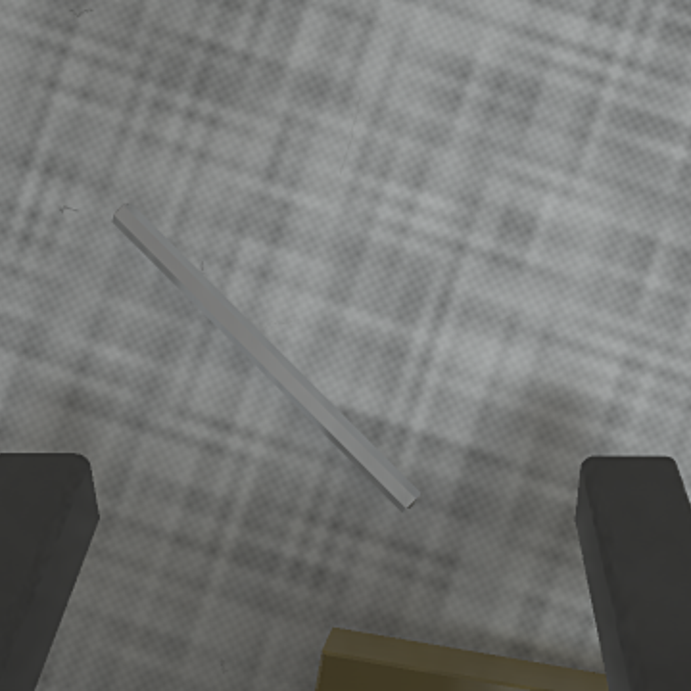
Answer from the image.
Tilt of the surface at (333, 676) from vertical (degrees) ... 90
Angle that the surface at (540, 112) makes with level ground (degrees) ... 0
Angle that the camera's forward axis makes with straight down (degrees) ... 6
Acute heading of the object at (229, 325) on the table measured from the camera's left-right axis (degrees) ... 45
